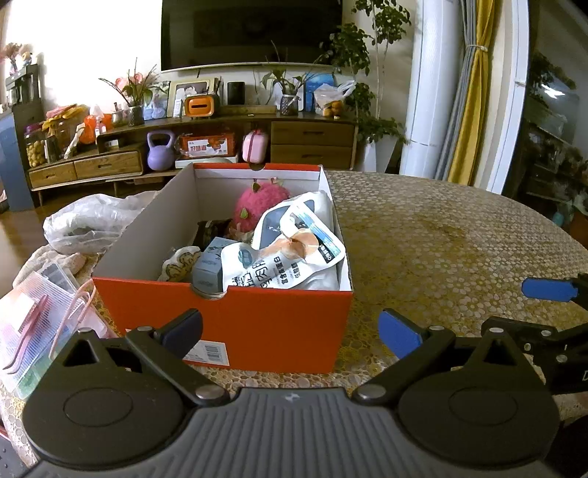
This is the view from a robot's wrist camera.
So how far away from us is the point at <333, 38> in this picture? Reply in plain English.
It's roughly 1.31 m from the lens.
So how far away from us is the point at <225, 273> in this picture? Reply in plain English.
It's roughly 0.26 m from the lens.
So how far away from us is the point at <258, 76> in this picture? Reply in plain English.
It's roughly 1.56 m from the lens.
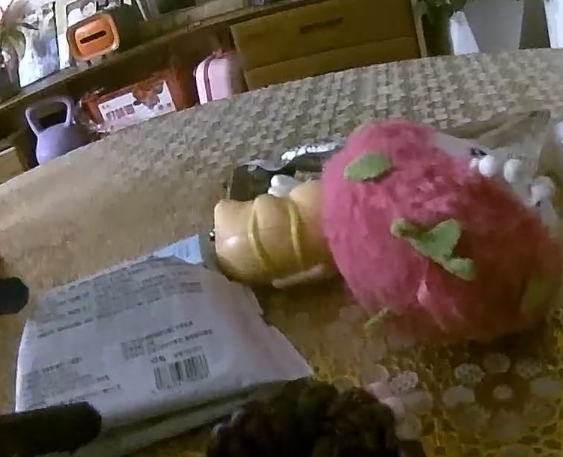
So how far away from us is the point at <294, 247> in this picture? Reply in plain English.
It's roughly 0.25 m from the lens.
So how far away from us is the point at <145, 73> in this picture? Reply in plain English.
It's roughly 1.75 m from the lens.
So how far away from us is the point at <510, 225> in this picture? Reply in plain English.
It's roughly 0.16 m from the lens.
